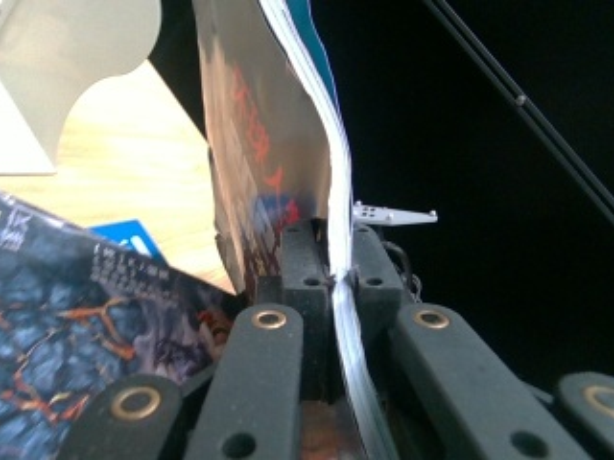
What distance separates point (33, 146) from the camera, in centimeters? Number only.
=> 33.7
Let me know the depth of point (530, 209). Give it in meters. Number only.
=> 1.070
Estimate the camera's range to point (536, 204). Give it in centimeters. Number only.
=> 106.3
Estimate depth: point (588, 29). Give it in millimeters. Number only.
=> 961
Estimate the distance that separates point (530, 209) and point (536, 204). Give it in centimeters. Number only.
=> 1.9
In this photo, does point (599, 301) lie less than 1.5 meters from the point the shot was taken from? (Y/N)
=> Y.
